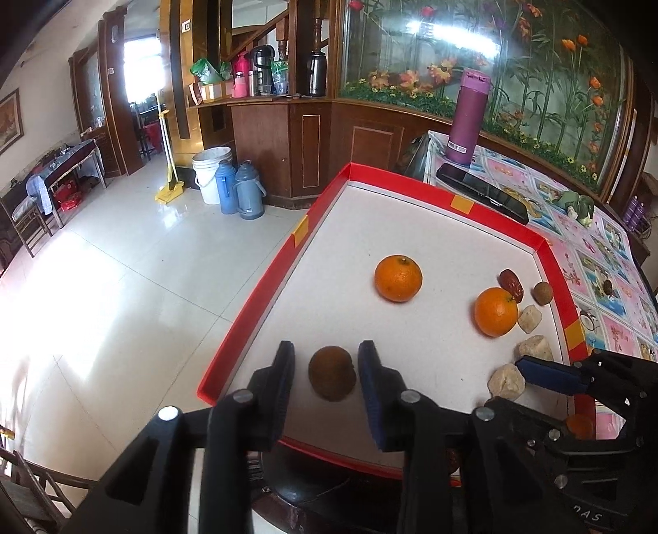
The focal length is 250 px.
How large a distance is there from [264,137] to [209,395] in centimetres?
154.5

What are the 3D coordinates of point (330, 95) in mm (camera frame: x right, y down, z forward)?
(27, -1049, 1133)

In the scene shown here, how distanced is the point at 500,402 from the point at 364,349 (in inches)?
3.42

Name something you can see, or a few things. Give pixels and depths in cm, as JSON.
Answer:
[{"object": "black phone", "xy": [481, 193], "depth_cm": 31.6}, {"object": "purple bottle", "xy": [469, 119], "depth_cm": 37.1}, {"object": "brown round fruit", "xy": [332, 378], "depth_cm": 11.4}, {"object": "red-rimmed white tray", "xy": [246, 311], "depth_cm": 12.9}]

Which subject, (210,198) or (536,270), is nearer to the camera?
(536,270)

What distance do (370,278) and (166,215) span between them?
1.977 meters

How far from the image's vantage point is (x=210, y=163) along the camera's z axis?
4.658 feet

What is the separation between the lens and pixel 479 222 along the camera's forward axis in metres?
0.247

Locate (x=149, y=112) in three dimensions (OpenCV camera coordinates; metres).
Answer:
(-2.397, -2.328, 2.205)

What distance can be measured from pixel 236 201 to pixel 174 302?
778 mm

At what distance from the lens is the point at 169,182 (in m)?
1.725

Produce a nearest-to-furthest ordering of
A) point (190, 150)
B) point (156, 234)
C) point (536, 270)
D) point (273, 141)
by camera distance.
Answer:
point (536, 270) → point (273, 141) → point (156, 234) → point (190, 150)

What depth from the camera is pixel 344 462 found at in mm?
97

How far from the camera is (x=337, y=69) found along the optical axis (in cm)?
101.7

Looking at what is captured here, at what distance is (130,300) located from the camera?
42.68 inches

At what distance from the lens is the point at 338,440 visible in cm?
10.9

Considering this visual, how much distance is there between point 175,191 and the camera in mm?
1753

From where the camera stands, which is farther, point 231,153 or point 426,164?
point 231,153
